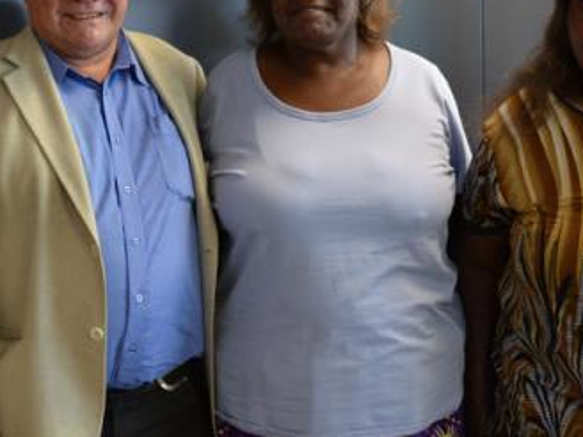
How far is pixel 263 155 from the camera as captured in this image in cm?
179

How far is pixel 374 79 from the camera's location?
1.89 meters

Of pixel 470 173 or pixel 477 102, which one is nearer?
pixel 470 173

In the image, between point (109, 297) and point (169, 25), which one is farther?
point (169, 25)

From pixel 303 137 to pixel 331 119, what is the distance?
0.07 m

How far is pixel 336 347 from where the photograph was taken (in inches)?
70.1

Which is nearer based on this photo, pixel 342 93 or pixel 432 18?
pixel 342 93

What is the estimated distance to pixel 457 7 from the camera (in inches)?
119

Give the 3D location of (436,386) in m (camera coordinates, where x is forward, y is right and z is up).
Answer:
(1.89, 0.28, -0.33)

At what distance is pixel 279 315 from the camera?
5.86 feet

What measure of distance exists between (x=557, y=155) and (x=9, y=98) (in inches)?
40.1

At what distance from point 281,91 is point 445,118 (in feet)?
1.13

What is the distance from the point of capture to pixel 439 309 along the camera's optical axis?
189 cm

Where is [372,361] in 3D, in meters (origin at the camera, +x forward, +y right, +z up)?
(1.81, 0.15, -0.27)

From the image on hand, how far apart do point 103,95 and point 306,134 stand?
1.31ft

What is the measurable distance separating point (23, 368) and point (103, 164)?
1.31 feet

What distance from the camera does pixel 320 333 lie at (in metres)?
1.77

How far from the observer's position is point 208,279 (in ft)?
5.86

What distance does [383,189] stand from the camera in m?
1.78

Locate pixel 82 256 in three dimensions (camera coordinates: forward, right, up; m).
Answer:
(1.60, -0.37, -0.07)

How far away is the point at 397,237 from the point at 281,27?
49 centimetres
